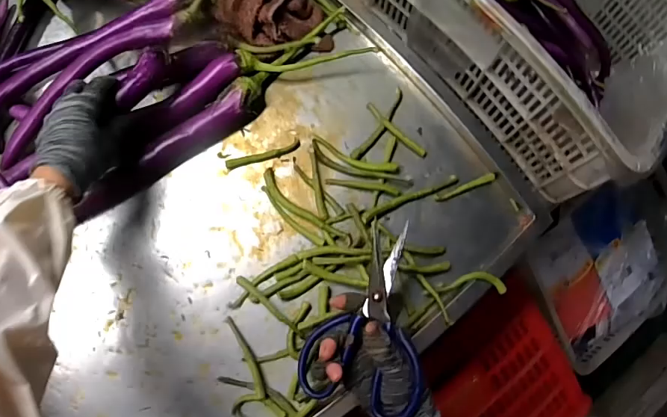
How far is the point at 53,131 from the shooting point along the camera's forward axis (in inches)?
13.39

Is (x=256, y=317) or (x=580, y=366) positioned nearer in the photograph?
(x=256, y=317)

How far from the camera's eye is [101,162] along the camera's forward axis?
0.368 metres

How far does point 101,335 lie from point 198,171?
21.2 centimetres

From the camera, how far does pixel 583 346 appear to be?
104.7 centimetres

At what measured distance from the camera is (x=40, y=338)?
265 mm

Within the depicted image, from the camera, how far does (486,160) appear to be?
0.503 meters

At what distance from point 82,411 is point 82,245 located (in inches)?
7.57

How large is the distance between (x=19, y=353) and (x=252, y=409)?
25.6cm

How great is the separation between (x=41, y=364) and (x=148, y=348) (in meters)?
0.175

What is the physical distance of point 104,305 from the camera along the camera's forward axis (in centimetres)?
44.7

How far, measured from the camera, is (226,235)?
473mm

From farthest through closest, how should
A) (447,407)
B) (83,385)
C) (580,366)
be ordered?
(580,366)
(447,407)
(83,385)

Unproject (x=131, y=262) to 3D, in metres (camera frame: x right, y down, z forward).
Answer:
(-0.216, 0.058, 0.458)

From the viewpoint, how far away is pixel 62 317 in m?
0.439

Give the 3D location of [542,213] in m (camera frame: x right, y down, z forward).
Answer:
(0.523, 0.005, 1.056)

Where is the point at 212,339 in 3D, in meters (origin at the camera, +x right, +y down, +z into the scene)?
(-0.122, 0.136, 0.448)

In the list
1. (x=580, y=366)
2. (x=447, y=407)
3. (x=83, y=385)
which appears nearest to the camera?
(x=83, y=385)

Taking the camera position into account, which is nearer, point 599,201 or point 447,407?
point 447,407

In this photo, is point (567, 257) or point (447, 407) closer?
point (447, 407)

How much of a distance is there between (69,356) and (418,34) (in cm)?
65.6

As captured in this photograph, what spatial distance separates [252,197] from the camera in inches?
18.96

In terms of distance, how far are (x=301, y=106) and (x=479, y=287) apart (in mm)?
274
